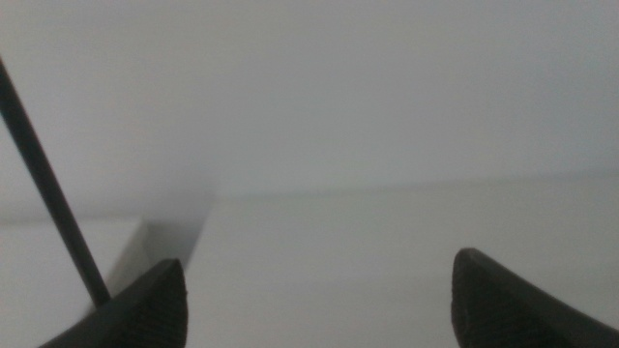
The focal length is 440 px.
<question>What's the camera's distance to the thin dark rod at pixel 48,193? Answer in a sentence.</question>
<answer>The estimated depth of the thin dark rod at pixel 48,193 from the camera is 42.4 centimeters.</answer>
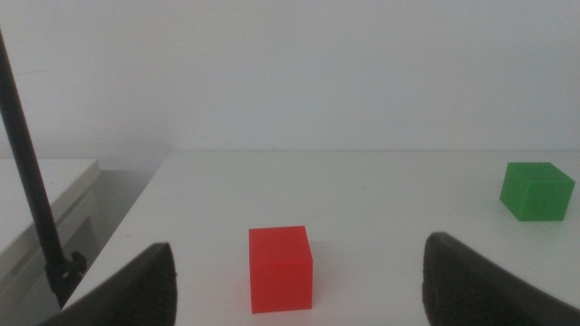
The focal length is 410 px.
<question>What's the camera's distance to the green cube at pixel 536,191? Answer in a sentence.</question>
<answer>The estimated depth of the green cube at pixel 536,191 from the camera is 46.5 centimeters.</answer>
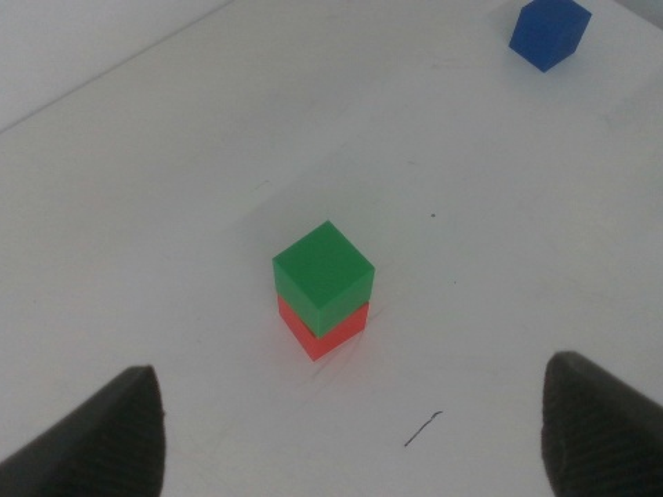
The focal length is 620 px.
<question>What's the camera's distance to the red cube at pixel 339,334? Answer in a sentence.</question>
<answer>The estimated depth of the red cube at pixel 339,334 from the camera is 47.5 centimeters.</answer>
